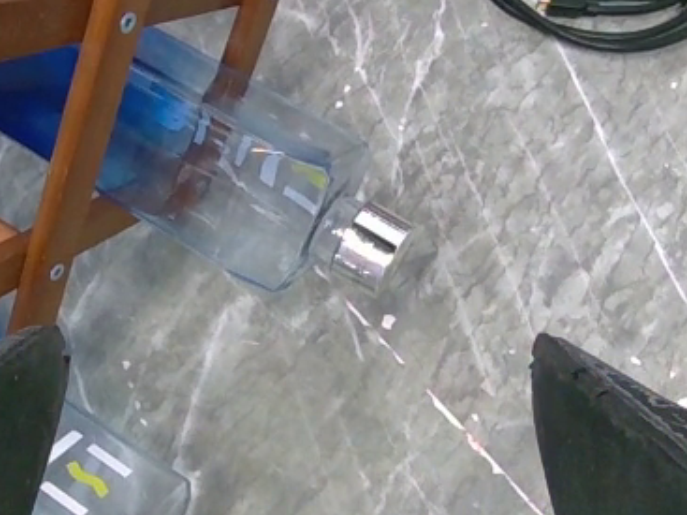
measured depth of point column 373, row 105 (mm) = 434
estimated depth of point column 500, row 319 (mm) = 394
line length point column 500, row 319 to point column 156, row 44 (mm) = 204
